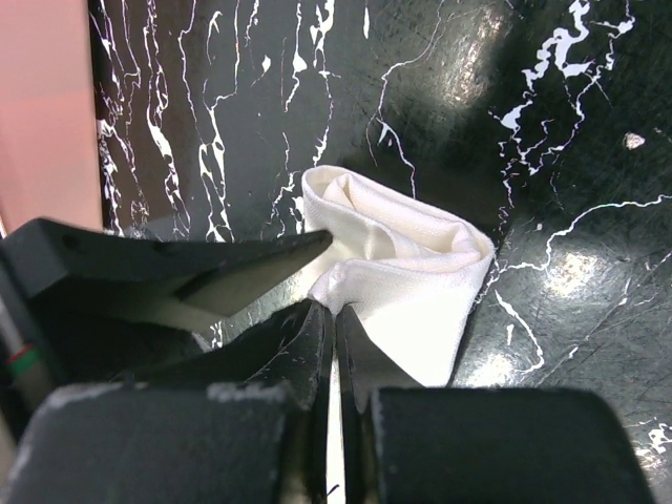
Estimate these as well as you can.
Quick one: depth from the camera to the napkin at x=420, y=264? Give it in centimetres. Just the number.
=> 15.3
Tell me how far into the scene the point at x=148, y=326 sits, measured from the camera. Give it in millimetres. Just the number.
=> 148
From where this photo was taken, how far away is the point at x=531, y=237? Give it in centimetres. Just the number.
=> 15.4
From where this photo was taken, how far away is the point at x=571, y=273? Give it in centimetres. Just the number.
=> 15.1
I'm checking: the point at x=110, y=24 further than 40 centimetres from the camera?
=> No.
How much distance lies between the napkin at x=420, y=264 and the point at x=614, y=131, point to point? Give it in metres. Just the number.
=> 0.074
